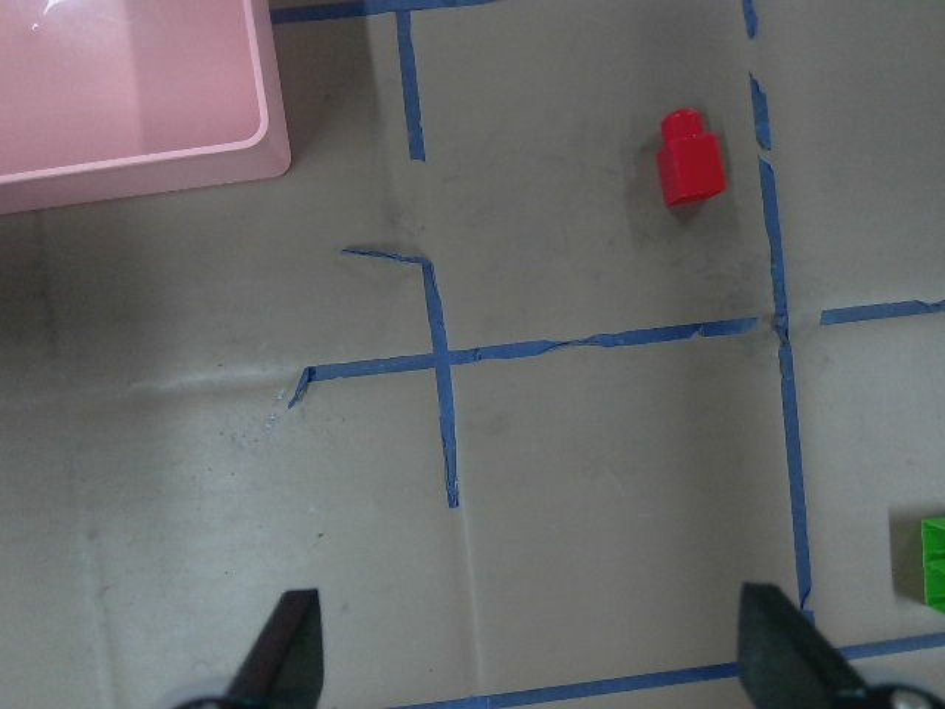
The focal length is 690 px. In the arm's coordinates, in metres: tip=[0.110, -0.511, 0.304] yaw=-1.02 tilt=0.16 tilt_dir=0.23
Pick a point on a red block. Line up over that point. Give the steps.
Red block: pixel (690, 155)
Going straight down, the gripper lands at: (473, 456)
Gap right in the picture ~ 0.141 m
Gap up in the picture ~ 0.193 m
Picture right, in the arm's axes = (cos(yaw), sin(yaw)) = (cos(-1.02), sin(-1.02)) = (0.523, -0.852)
Picture up, in the arm's axes = (-sin(yaw), cos(yaw)) = (0.852, 0.523)
Move = gap right * picture right + gap up * picture up = 0.141 * (0.523, -0.852) + 0.193 * (0.852, 0.523) = (0.238, -0.019) m
Target = tip + move = (0.110, -0.511) + (0.238, -0.019) = (0.348, -0.530) m
Distance to move = sqrt(0.238**2 + (-0.019)**2) = 0.239 m
Lined up before moving (within 0.02 m)? 0.239 >= 0.02, so no
